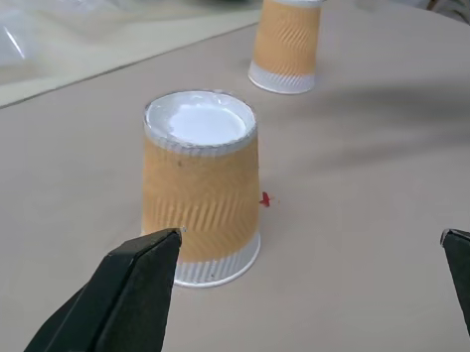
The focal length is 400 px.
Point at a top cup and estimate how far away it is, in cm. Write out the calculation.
Pixel: (283, 62)
Edges: (257, 33), (316, 45)
Size in the image = √((316 - 257)² + (45 - 33)²) = 60 px
Real size ≈ 5.6 cm
Depth = focal length · real size / size in the image = 400 · 5.6 / 60 = 37.3 cm
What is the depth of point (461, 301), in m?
0.095
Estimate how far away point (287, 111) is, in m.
0.358
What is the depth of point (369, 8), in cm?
64.2
